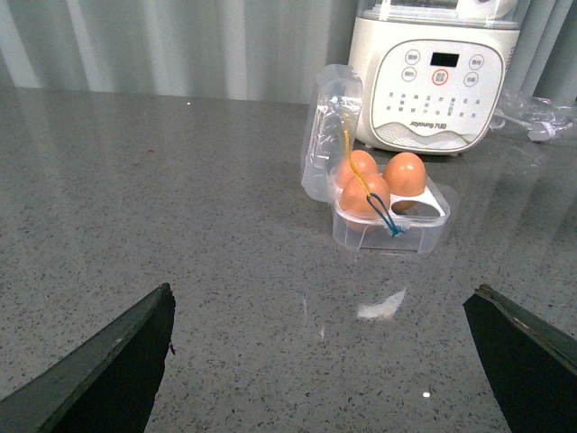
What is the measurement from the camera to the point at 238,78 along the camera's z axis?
0.72 m

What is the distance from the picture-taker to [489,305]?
0.298 feet

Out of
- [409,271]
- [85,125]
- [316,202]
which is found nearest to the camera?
[409,271]

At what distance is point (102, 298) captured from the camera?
255 mm

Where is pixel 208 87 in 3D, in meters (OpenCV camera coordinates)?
(-0.163, -0.276, 0.734)

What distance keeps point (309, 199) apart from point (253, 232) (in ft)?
0.28

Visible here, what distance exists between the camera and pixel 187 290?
26.5cm

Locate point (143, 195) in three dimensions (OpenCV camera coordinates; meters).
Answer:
(-0.154, -0.029, 0.384)

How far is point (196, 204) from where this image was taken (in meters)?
0.37

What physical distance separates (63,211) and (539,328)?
1.276 ft

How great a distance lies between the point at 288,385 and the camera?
0.675 feet

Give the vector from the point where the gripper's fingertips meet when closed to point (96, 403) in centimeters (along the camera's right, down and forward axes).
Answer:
(-4.4, 1.2, -3.6)

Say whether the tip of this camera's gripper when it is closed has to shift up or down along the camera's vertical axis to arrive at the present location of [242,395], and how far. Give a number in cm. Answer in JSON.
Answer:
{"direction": "down", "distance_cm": 7.5}

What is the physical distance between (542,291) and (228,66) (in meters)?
0.65

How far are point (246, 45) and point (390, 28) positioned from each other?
1.146ft

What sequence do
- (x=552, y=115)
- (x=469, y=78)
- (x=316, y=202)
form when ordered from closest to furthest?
(x=316, y=202)
(x=469, y=78)
(x=552, y=115)

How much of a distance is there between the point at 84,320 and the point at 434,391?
225 millimetres

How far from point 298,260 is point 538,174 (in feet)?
1.31

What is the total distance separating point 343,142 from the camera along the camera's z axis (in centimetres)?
27.6

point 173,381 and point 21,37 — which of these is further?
point 21,37

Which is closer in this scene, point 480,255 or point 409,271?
point 409,271

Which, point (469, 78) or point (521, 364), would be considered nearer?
point (521, 364)

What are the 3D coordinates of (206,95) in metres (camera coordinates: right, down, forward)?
(-0.168, -0.262, 0.743)

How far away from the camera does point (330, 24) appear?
0.67 m

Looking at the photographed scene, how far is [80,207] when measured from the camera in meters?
0.36

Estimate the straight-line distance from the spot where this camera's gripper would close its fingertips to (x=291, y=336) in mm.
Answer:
144

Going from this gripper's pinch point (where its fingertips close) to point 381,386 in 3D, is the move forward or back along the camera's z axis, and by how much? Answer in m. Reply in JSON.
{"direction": "forward", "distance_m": 0.106}
